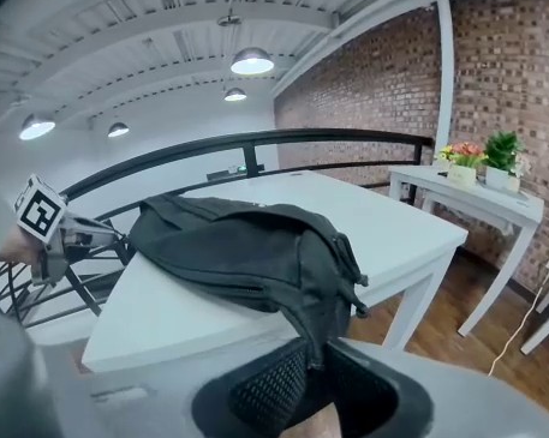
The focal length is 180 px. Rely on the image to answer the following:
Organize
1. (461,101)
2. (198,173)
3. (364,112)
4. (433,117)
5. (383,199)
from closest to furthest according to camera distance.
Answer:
(383,199), (461,101), (433,117), (364,112), (198,173)

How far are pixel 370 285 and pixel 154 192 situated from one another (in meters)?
6.211

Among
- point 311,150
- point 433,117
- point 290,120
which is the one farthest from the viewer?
point 290,120

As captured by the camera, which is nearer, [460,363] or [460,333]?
[460,363]

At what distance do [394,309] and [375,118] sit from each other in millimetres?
2114

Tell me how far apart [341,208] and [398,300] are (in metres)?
0.961

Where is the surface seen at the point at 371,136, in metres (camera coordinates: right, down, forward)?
(0.636, -0.596, 1.099)

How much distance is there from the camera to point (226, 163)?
18.083 feet

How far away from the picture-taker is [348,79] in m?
2.130

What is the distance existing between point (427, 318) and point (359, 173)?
2.115 m

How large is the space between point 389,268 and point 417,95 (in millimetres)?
2032

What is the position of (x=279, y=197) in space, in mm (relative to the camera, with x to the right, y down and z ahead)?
(13, -62, 525)

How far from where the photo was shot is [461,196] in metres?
0.527

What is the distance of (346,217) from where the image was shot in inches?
13.27

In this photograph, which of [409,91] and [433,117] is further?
[409,91]

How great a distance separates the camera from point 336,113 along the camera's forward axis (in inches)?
102.30

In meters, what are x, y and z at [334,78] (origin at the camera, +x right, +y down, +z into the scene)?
(0.803, -2.222, 2.423)

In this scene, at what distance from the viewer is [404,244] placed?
0.720 ft

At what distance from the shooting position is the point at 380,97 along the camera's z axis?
1709mm

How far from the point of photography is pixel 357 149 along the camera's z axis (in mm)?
2331

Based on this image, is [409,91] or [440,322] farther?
[409,91]

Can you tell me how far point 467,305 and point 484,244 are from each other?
24.64 inches

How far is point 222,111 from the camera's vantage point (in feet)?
16.417
